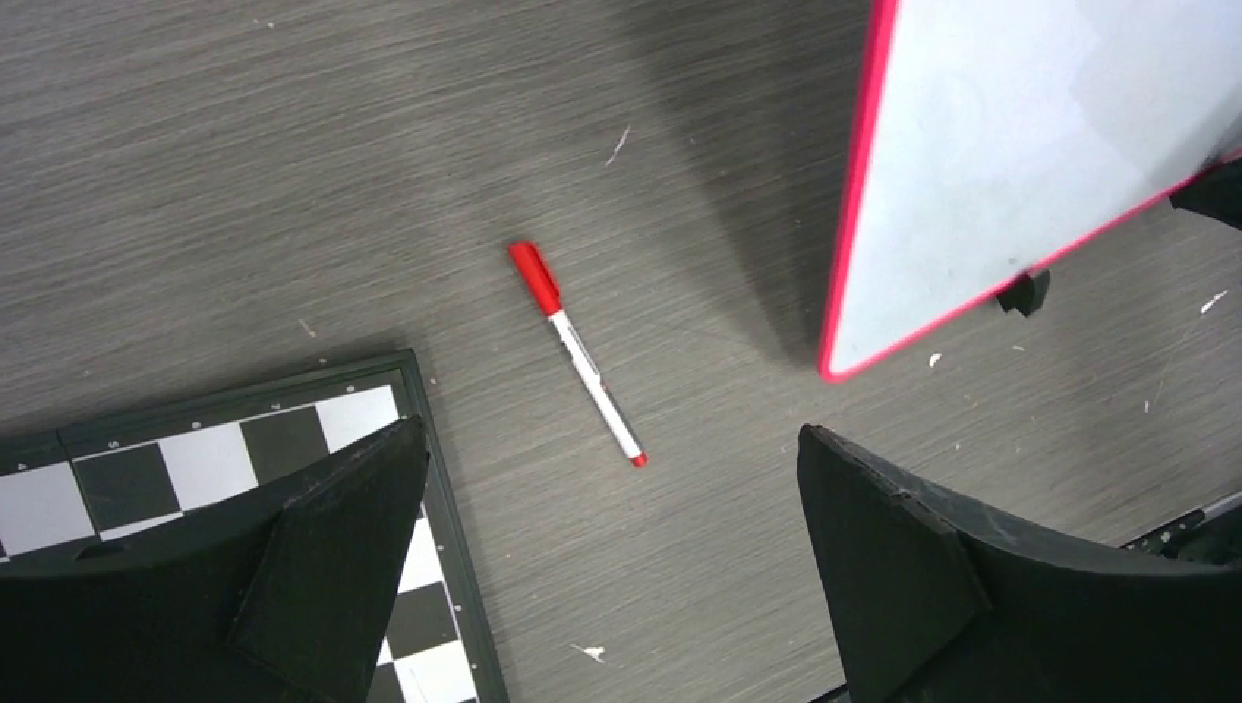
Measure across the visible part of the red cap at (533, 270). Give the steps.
Real size ~ 4.1 cm
Opposite edges: (518, 242), (555, 312)
Size in pixels = sqrt((555 - 518)**2 + (312 - 242)**2) = 79 px
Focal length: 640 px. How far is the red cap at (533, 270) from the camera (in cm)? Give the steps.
Depth = focal length * real size / size in pixels = 640 * 4.1 / 79 = 33.2 cm
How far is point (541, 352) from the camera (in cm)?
34.7
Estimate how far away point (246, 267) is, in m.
0.31
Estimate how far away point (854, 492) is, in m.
0.11
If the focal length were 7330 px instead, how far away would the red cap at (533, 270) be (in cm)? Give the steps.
Depth = focal length * real size / size in pixels = 7330 * 4.1 / 79 = 380.4 cm
